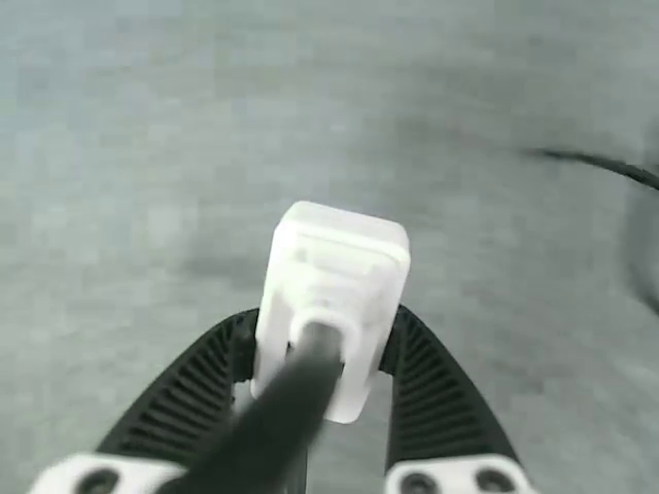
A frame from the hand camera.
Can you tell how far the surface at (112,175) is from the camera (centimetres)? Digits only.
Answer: 20.0
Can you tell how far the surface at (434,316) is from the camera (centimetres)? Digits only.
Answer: 21.2
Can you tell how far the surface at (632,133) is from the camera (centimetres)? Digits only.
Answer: 20.1
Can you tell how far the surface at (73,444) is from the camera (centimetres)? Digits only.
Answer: 21.8
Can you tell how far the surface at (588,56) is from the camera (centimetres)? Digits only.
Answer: 19.6
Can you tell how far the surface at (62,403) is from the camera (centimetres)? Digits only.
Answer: 21.5
